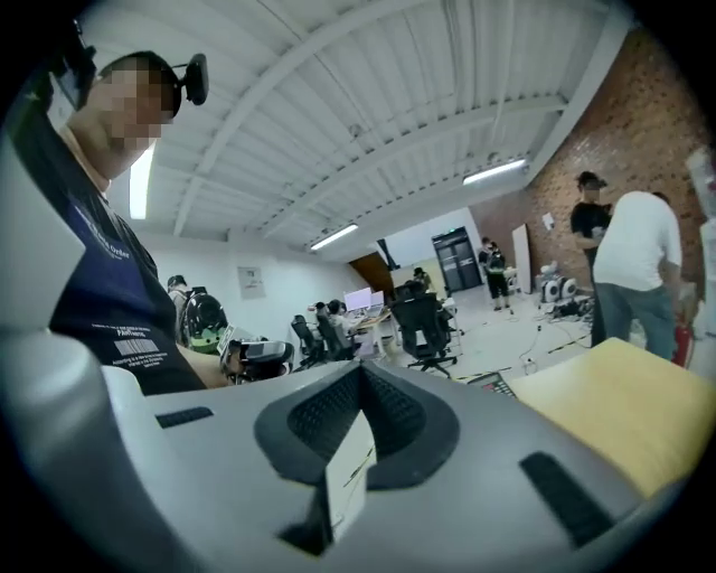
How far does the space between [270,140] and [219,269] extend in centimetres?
215.7

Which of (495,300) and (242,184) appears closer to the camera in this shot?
(242,184)

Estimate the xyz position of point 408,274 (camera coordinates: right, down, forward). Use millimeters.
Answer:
(1933, -287, 6314)

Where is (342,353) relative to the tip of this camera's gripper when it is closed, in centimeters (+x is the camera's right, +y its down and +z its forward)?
(-21.6, 96.0, 219.0)

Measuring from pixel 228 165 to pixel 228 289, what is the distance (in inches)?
75.31

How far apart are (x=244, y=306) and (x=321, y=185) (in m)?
2.386

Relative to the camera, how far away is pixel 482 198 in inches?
122.55

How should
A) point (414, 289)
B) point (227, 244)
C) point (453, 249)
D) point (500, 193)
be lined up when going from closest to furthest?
point (414, 289), point (227, 244), point (500, 193), point (453, 249)

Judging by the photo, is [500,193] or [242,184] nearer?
[242,184]

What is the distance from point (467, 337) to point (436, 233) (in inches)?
228.82

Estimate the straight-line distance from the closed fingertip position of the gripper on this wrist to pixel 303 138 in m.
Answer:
2.244

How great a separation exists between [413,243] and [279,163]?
21.137ft

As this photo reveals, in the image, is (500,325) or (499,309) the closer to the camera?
(500,325)

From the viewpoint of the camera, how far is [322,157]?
185.8 cm

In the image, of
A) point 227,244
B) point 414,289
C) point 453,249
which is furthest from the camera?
point 453,249

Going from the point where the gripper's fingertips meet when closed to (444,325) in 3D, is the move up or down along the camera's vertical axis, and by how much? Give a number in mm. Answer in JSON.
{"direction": "down", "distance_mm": 461}

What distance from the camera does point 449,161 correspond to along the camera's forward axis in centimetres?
235.7

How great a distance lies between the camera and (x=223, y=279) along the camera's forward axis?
2389 mm

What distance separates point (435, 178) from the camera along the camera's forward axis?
2842mm

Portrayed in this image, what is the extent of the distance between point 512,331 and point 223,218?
5.034 metres

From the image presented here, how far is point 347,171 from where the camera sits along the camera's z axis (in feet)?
7.013

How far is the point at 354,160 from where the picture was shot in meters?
2.058

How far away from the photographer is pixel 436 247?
7236 mm

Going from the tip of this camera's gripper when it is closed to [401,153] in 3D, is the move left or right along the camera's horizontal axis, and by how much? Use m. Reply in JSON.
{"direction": "right", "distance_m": 0.560}

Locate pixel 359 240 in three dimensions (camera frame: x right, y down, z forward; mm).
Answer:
(31, -1165, 4567)

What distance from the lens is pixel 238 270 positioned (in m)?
2.685

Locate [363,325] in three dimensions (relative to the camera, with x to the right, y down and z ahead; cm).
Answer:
(7.0, 66.8, 257.3)
